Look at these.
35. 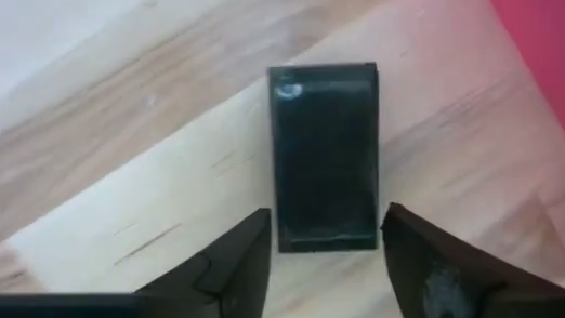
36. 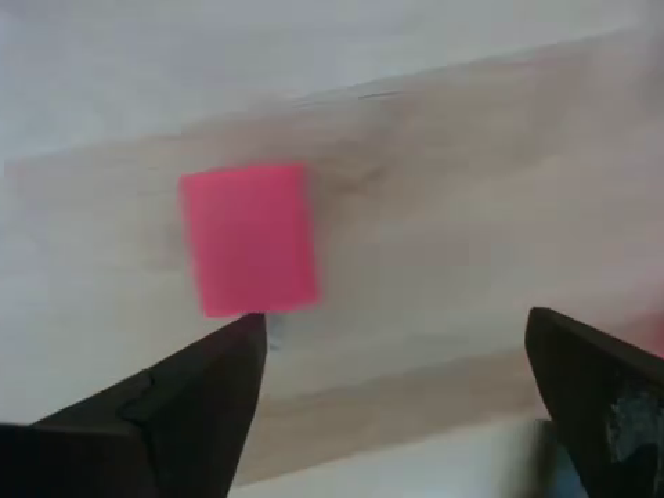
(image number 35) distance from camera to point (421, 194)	13 cm
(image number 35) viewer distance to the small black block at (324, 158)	11 cm
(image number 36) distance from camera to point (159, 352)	15 cm
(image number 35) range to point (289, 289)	13 cm
